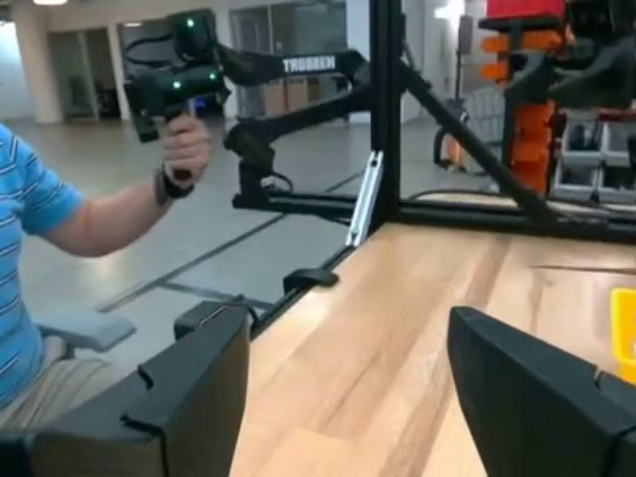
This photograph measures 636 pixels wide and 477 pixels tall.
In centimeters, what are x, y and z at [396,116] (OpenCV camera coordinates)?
(11.1, -17.3, 73.1)

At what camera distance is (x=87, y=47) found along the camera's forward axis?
5.05m

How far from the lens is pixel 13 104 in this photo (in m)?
5.02

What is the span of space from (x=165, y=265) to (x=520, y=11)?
2220mm

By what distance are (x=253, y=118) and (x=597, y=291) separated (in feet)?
1.86

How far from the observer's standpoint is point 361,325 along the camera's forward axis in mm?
490

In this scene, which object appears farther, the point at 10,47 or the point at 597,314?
the point at 10,47

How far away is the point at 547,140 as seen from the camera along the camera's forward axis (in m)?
2.52

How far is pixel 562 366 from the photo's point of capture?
0.08 metres

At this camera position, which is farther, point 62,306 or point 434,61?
point 434,61

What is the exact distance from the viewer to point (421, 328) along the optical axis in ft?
1.57

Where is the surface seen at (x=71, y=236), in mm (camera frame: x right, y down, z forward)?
(-392, -4, 792)

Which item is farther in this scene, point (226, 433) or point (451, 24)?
point (451, 24)

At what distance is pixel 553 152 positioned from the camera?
8.041 ft

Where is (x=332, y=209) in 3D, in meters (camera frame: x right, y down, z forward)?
(0.022, -0.046, 0.819)

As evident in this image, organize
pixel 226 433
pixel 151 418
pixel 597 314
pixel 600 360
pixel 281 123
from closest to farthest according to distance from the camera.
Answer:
1. pixel 151 418
2. pixel 226 433
3. pixel 600 360
4. pixel 597 314
5. pixel 281 123

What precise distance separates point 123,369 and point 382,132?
0.58m

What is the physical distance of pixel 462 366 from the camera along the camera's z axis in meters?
0.10

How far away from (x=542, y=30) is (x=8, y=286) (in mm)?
2437

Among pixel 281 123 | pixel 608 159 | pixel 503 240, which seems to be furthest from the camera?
pixel 608 159

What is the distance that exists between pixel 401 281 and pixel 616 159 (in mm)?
1854

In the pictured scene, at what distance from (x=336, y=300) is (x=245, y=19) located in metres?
5.05

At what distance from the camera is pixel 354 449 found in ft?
1.10
